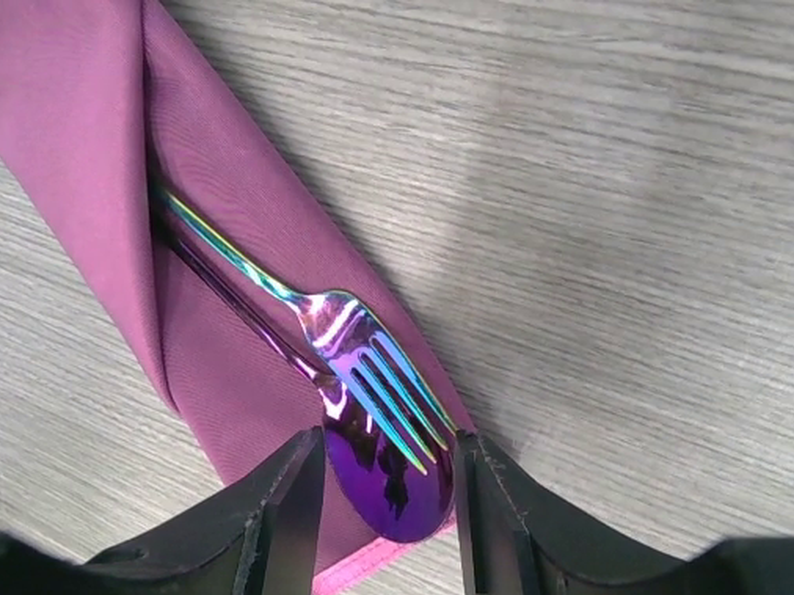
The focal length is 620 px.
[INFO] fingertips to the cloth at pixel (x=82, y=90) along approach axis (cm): 9.0
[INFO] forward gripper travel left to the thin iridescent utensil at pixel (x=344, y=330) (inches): 1.7
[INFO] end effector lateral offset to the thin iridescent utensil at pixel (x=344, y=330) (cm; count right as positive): -1.4
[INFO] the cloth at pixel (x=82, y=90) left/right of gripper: left
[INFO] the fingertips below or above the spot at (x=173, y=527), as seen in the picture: above
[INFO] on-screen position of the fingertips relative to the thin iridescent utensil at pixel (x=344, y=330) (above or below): below
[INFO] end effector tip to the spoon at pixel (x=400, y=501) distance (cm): 3.4
